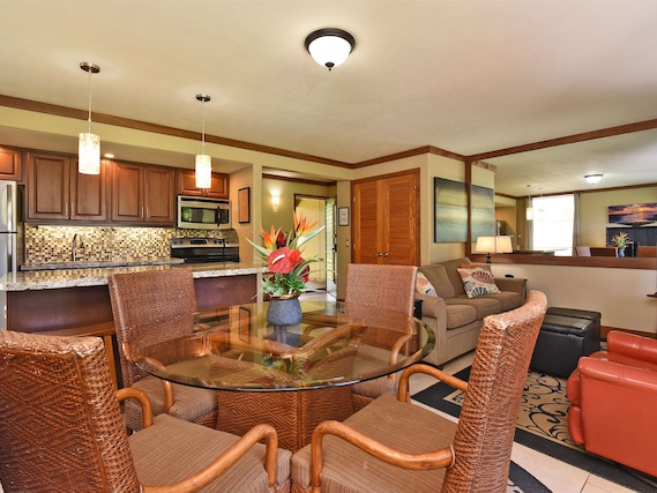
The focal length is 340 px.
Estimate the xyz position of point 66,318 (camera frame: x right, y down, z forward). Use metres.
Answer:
(-1.70, 0.46, 2.24)

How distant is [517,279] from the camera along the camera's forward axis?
175 inches

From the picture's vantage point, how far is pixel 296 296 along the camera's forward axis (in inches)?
69.3

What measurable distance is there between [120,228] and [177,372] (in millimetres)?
4072

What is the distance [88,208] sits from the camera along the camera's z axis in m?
4.16

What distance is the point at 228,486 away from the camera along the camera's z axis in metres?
0.95

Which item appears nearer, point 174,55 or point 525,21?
point 525,21

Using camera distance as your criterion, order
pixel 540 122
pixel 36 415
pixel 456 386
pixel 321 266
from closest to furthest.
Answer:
pixel 36 415, pixel 456 386, pixel 540 122, pixel 321 266

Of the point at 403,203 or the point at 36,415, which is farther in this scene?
the point at 403,203

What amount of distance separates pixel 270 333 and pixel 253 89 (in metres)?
2.19

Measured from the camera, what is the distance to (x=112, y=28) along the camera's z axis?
2090 millimetres

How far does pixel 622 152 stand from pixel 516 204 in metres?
3.47

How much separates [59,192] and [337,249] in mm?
3979

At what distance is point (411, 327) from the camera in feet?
5.83

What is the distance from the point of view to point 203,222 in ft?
16.4

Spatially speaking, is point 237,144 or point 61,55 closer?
point 61,55

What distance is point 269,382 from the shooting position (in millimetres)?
1098

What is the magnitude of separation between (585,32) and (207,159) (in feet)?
9.42

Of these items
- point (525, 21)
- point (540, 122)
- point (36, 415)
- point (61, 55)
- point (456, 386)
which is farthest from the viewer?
point (540, 122)

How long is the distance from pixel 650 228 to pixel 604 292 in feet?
13.9

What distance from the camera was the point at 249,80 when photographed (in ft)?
9.08

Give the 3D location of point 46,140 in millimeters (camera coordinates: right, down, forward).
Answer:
(-2842, -1072, 3496)

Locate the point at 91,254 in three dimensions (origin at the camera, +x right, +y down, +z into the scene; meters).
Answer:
(-2.99, 0.10, 4.38)
